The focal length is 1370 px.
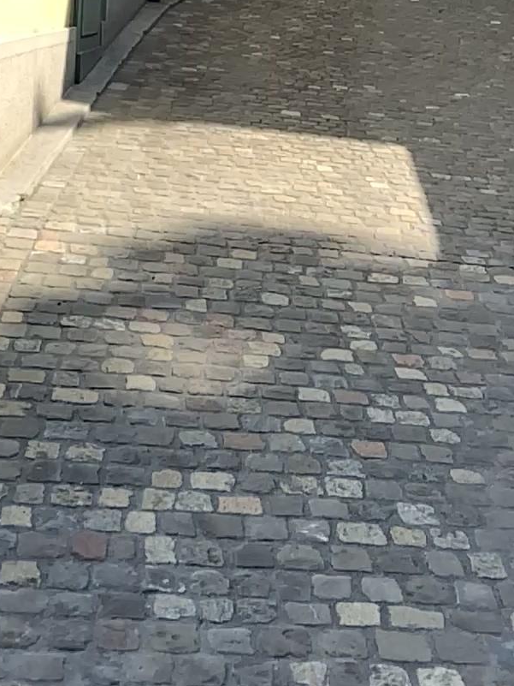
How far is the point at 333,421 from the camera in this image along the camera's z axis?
12.0 ft

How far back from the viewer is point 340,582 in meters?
2.91

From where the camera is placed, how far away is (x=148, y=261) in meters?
4.67

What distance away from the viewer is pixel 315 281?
15.3 ft

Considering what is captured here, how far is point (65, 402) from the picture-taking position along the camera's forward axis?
3.59 metres

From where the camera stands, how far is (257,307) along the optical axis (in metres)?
4.39

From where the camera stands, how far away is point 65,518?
304 centimetres

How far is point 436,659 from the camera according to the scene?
269cm

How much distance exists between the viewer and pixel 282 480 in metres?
3.31
